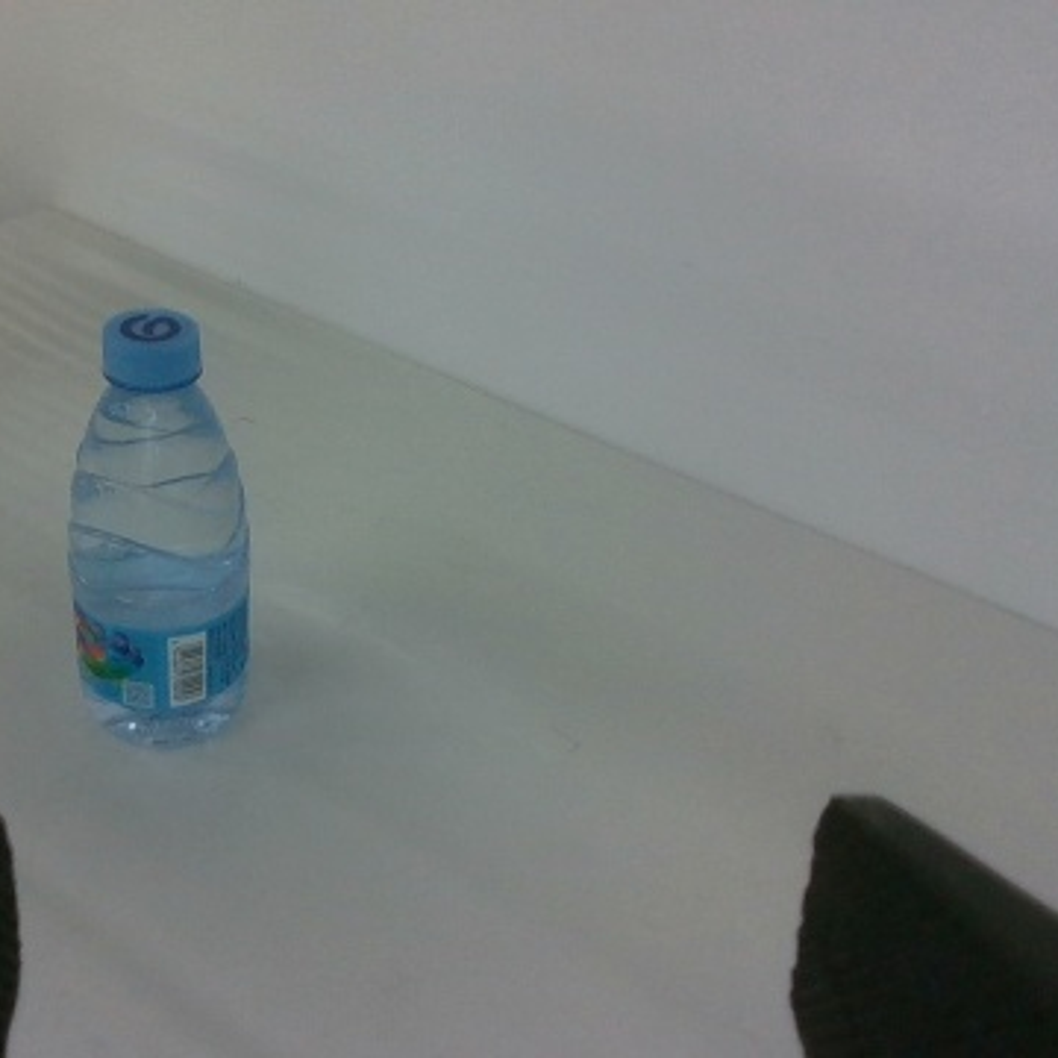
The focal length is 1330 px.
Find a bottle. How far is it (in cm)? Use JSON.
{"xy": [160, 518], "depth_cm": 44.2}
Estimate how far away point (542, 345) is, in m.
0.723
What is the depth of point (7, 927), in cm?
11.6
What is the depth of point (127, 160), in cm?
87.2
